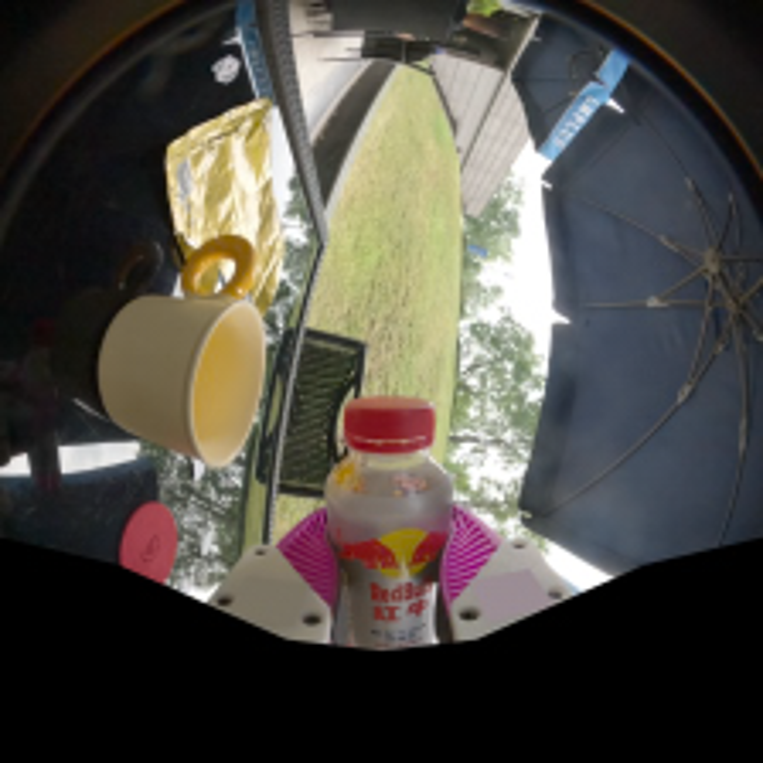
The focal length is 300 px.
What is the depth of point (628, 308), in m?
1.204
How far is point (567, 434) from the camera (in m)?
1.533
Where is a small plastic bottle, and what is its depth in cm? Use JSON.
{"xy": [386, 505], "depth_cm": 9.3}
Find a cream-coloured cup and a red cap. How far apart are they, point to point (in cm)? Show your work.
Cream-coloured cup: at (185, 376), depth ≈ 10.3 cm
Red cap: at (376, 424), depth ≈ 9.8 cm
Offset in the image plane ≈ 8.0 cm
Depth offset = 10.3 − 9.8 = 0.5 cm
Total distance = √(offset in the image plane² + depth offset²) = √(8.0² + 0.5²) = 8.0 cm
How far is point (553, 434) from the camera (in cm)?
154.3
